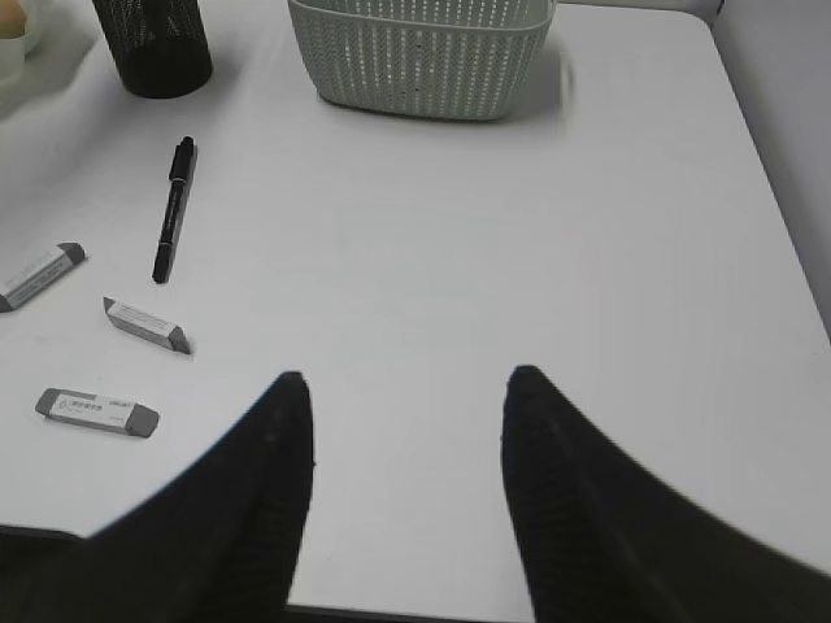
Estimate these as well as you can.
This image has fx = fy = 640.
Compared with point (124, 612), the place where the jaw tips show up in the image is higher.
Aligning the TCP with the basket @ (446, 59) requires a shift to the right.
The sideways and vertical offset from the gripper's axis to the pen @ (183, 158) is 16.2 cm left and 3.6 cm down.
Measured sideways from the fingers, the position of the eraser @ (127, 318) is 16.6 cm left.
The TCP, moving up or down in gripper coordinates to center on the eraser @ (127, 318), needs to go 10.2 cm down.
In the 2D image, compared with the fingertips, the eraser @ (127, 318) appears higher.
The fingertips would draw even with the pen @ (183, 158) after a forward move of 37.5 cm.
